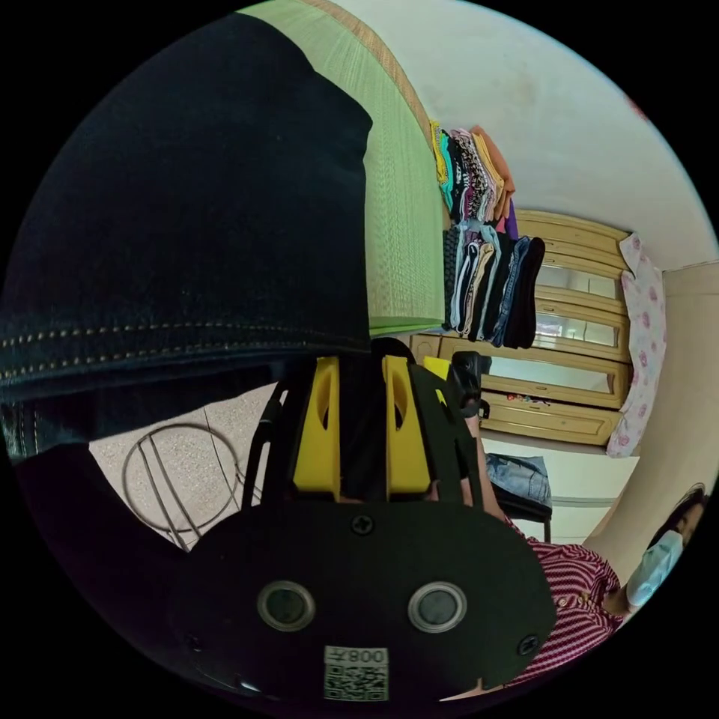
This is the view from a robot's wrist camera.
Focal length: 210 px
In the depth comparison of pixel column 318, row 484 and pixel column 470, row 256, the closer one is pixel column 318, row 484.
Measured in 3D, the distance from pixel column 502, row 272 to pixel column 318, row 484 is 80 cm.
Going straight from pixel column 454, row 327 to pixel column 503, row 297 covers 21 cm.
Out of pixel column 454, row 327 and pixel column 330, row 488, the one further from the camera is pixel column 454, row 327.
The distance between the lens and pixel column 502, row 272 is 58 cm.
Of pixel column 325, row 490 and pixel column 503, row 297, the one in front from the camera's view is pixel column 325, row 490.
